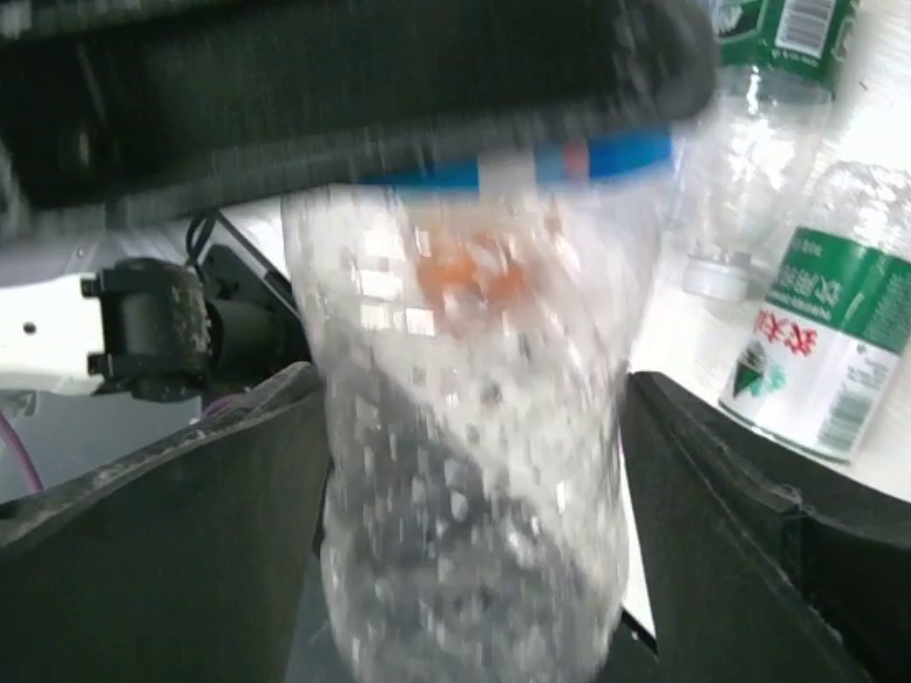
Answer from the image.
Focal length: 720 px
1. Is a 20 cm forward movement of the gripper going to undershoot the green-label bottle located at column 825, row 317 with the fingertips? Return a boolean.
False
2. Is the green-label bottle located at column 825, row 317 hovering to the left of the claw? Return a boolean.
False
